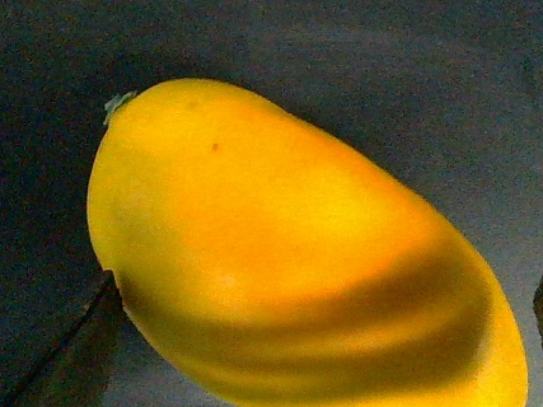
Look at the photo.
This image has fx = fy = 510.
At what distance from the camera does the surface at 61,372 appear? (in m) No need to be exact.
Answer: 0.08m
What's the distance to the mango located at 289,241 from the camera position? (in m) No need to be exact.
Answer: 0.09m
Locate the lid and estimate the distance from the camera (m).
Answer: The camera can't see the lid from here.
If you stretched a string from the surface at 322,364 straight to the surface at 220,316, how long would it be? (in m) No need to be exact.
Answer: 0.02m
